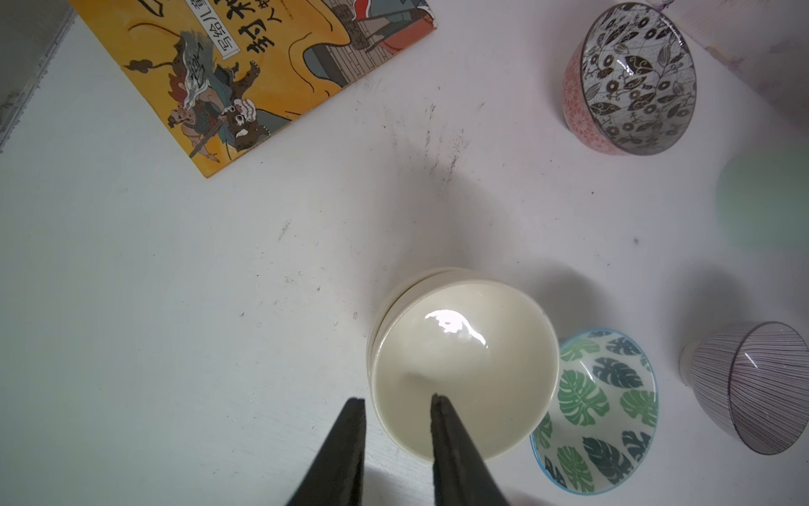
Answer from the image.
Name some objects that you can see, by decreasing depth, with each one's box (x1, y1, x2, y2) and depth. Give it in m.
1. pink floral bowl: [563, 3, 696, 155]; 0.275 m
2. green leaf pattern bowl: [530, 328, 659, 495]; 0.257 m
3. white bowl: [368, 269, 559, 460]; 0.212 m
4. yellow book: [71, 0, 434, 178]; 0.212 m

